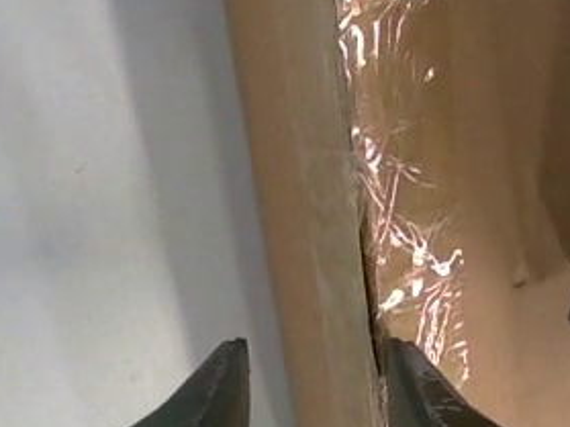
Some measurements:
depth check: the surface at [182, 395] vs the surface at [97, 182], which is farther the surface at [97, 182]
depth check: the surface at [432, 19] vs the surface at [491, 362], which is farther the surface at [491, 362]
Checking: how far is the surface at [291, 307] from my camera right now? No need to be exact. 19 cm
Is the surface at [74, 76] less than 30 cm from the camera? yes
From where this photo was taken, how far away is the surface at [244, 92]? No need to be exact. 18 cm
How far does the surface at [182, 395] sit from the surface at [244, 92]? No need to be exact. 8 cm
